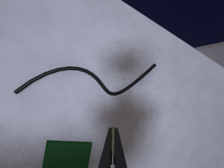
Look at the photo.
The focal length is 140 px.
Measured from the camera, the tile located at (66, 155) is 26.0 centimeters away.
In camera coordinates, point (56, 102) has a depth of 25.6 centimeters.
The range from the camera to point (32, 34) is 23.8 centimeters.
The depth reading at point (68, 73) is 25.8 centimeters.
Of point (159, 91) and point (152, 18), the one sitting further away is point (152, 18).
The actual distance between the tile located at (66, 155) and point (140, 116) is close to 15.9 centimeters.
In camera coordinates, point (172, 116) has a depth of 32.5 centimeters.
